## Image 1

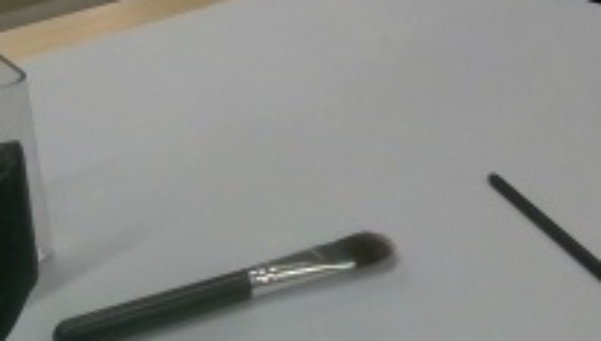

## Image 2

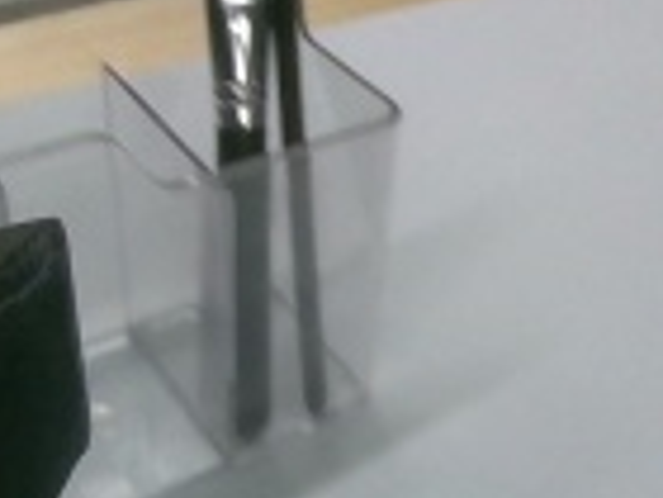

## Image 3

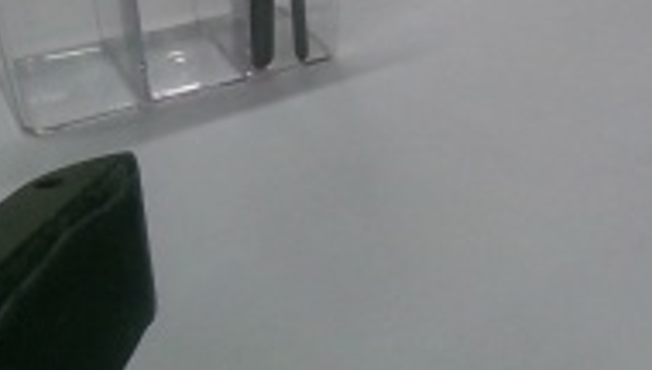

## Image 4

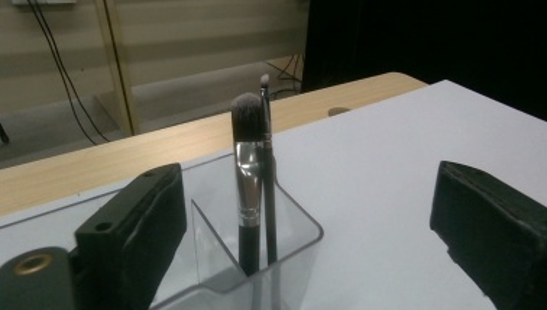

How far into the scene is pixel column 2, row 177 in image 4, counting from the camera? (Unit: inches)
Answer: 12.0 in
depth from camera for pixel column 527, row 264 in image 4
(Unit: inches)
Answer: 2.4 in
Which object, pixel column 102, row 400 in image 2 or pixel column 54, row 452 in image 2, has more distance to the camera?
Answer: Pixel column 102, row 400 in image 2
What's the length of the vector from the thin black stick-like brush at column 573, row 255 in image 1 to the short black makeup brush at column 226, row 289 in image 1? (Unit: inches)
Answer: 6.2 in
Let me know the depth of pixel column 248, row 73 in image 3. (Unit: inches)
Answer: 12.0 in
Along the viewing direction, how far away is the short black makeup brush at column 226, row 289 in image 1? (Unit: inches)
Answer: 9.9 in
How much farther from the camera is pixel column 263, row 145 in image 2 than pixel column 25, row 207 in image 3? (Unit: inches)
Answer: 6.4 in
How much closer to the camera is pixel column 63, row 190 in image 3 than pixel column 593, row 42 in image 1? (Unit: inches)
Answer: 16.2 in
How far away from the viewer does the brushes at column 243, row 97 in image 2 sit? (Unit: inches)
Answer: 9.4 in
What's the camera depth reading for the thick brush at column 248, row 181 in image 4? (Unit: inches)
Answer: 6.5 in
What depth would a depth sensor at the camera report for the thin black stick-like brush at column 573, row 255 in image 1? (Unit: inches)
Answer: 11.5 in
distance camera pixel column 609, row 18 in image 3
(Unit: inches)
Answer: 14.3 in
